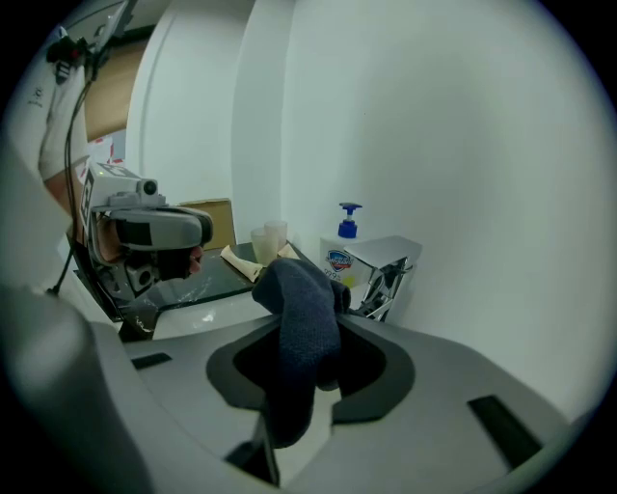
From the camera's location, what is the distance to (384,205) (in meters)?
0.23

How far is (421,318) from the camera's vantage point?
192 mm

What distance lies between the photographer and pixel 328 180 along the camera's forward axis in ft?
1.13

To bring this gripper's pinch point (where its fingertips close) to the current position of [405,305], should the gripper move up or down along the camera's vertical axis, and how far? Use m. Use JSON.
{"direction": "down", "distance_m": 0.057}

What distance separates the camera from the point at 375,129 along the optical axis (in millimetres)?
206

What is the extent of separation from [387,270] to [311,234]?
31.7 centimetres

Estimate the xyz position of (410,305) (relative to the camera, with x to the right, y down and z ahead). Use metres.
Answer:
(0.173, 0.107, 0.211)

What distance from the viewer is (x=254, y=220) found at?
1.969 feet

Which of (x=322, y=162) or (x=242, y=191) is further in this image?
(x=242, y=191)

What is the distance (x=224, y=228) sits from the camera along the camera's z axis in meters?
0.84

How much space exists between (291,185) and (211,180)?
549 millimetres

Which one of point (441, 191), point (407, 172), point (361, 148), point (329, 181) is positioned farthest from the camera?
point (329, 181)

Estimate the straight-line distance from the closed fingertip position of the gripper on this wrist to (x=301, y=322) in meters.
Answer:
0.04

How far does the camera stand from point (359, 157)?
25.2 centimetres

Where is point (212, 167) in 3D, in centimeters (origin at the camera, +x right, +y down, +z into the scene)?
(-55.2, -43.1, 67.5)

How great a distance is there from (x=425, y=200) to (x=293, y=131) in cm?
48.4

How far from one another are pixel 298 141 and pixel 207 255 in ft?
1.66

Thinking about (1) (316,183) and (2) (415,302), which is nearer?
(2) (415,302)

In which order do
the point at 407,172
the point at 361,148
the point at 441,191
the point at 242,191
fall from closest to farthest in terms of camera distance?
the point at 441,191, the point at 407,172, the point at 361,148, the point at 242,191

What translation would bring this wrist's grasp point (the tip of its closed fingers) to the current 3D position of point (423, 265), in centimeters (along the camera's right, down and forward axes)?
(17.9, -1.9, 8.0)

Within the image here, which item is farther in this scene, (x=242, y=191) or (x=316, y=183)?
(x=242, y=191)

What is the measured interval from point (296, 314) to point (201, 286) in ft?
1.19

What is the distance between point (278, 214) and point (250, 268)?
343 mm

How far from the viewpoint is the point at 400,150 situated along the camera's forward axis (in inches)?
7.13

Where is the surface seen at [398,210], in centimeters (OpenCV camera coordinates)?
(14.2, -5.3, 20.9)

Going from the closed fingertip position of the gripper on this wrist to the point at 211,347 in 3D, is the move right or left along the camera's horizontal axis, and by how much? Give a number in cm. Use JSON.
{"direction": "left", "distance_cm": 3.9}

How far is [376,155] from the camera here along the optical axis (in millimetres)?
220
